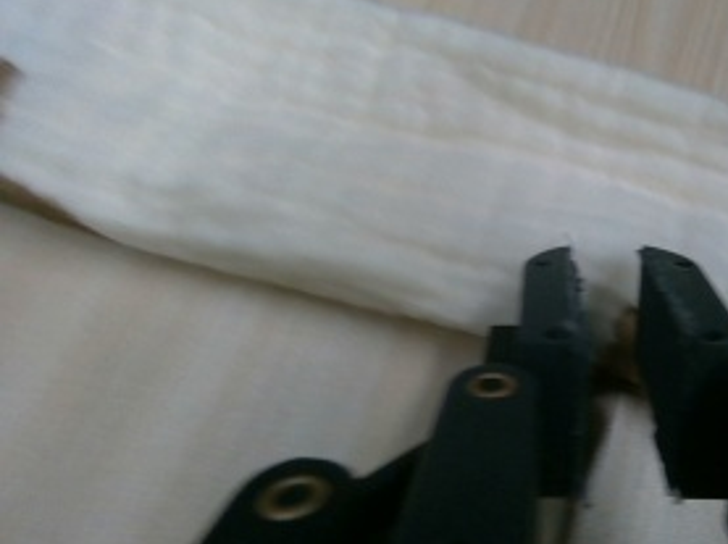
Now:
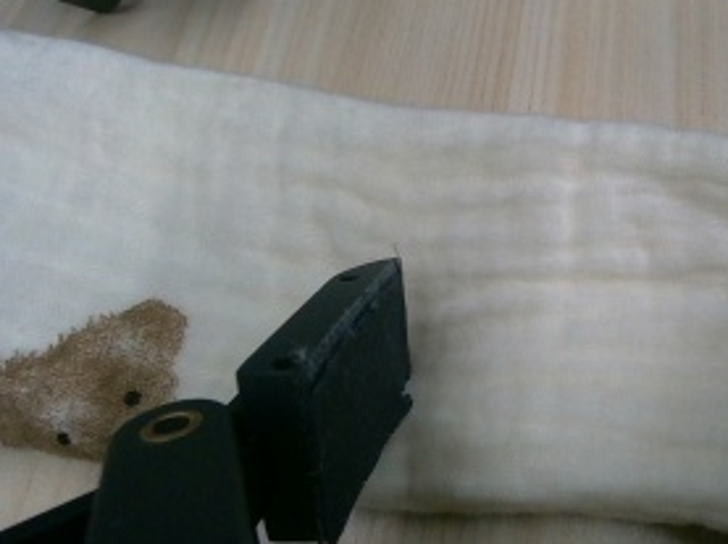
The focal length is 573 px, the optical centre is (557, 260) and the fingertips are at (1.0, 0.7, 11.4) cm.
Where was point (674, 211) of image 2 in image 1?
[454, 85]
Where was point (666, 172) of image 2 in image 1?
[451, 53]
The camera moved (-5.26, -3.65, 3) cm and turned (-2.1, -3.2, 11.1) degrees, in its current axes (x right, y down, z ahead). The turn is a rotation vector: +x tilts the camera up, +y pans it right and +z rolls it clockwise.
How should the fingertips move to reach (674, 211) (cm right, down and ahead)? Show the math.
Same point in image 1: (454, 85)
Lens distortion: small
Corrected for the turn = (454, 85) rotated by (2.1, 3.2, -11.1) degrees = (452, 84)
Parallax in x = 452 − 674 = -222 px
Pixels from centre = 452 − 557 = -105 px
Depth = (focal length × move right − pixels from centre × move ahead) ÷ parallax = (573 × (-5.26) − (-105) × 3) ÷ (-222) = (-3013.98 − (-315)) ÷ (-222) = -2698.98 ÷ (-222) = 12.2 cm
Right of the camera = (x − centre x) × depth ÷ focal length = (674 − 557) × 12.2 ÷ 573 = 2.5 cm
Down from the camera = (y − centre y) × depth ÷ focal length = (211 − 260) × 12.2 ÷ 573 = -1.0 cm
From the fingertips = (right, down, depth) − fingertips = (2.5, -1.0, 12.2) − (1.0, 0.7, 11.4) = (1.5, -1.7, 0.8) cm
Would closing now pinch that exact spot? maybe
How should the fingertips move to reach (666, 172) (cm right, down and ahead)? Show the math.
Same point in image 1: (451, 53)
Lens distortion: small
Corrected for the turn = (451, 53) rotated by (2.1, 3.2, -11.1) degrees = (443, 53)
Parallax in x = 443 − 666 = -223 px
Pixels from centre = 443 − 557 = -114 px
Depth = (focal length × move right − pixels from centre × move ahead) ÷ parallax = (573 × (-5.26) − (-114) × 3) ÷ (-223) = (-3013.98 − (-342)) ÷ (-223) = -2671.98 ÷ (-223) = 12.0 cm
Right of the camera = (x − centre x) × depth ÷ focal length = (666 − 557) × 12.0 ÷ 573 = 2.3 cm
Down from the camera = (y − centre y) × depth ÷ focal length = (172 − 260) × 12.0 ÷ 573 = -1.8 cm
From the fingertips = (right, down, depth) − fingertips = (2.3, -1.8, 12.0) − (1.0, 0.7, 11.4) = (1.3, -2.5, 0.6) cm
Would closing now pinch that exact spot? no
